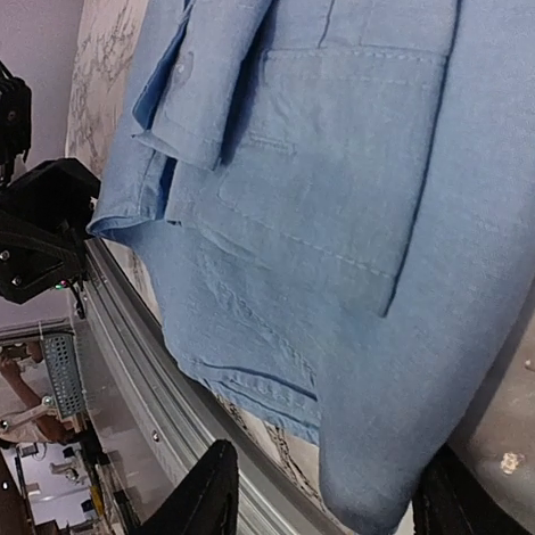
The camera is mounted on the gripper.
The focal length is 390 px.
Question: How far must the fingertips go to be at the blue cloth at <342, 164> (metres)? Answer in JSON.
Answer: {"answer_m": 0.074}

